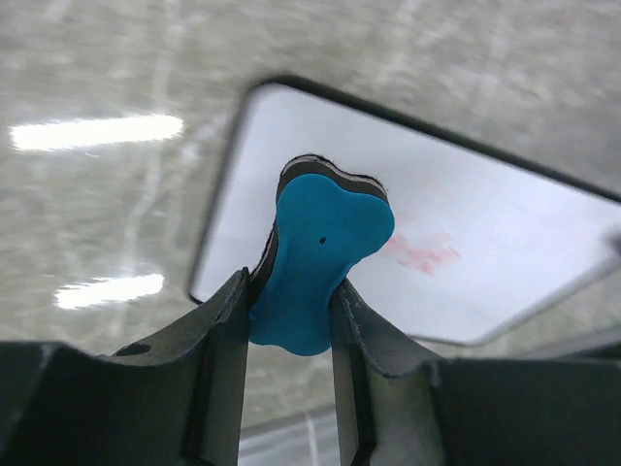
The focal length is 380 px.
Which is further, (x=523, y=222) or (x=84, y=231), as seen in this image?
(x=84, y=231)

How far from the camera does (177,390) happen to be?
0.06m

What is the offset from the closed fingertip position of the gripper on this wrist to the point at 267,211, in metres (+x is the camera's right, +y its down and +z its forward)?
(-0.019, -0.032, 0.080)

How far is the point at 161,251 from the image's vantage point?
0.32 m

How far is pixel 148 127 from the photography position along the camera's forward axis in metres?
0.30

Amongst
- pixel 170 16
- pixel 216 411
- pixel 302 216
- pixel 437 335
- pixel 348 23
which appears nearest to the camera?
pixel 216 411

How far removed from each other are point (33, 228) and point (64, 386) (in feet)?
1.02

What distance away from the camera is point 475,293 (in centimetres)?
31.4

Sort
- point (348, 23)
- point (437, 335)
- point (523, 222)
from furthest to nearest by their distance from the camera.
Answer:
point (437, 335) > point (348, 23) > point (523, 222)

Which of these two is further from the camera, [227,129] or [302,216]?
[227,129]

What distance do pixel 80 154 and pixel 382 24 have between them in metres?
0.28

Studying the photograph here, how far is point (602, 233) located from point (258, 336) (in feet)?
0.83

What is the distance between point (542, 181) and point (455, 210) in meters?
0.05

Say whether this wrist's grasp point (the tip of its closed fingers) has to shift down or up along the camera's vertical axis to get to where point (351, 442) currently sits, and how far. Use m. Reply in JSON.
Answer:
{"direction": "down", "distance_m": 0.025}

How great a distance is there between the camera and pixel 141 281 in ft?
1.04

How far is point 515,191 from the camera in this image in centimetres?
22.3

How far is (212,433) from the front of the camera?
8.5 cm

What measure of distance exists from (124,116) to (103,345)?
0.19m

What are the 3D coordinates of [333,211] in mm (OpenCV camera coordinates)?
(7, -7, 112)

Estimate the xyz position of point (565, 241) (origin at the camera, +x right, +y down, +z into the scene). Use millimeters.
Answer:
(179, 4, 263)

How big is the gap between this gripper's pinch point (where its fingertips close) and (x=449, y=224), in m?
0.14

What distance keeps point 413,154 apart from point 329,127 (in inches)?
1.92

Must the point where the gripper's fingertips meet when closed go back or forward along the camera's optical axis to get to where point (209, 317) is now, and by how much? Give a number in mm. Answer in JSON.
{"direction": "back", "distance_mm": 53}

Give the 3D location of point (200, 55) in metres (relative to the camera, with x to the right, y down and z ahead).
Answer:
(-0.087, -0.143, 0.301)

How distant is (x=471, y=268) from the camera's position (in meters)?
0.28

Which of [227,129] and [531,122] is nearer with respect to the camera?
[227,129]

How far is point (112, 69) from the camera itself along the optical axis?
0.29 m
